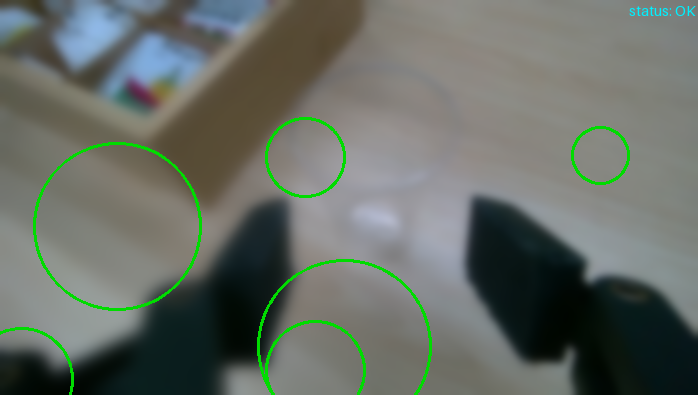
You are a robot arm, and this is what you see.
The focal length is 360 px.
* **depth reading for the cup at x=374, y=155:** 256 millimetres
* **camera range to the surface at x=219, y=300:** 70 millimetres
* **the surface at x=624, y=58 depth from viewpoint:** 289 millimetres
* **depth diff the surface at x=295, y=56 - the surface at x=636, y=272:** 59 millimetres
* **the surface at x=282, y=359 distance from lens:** 190 millimetres
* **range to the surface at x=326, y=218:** 232 millimetres
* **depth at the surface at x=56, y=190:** 260 millimetres
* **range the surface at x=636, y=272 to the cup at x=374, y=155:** 170 millimetres
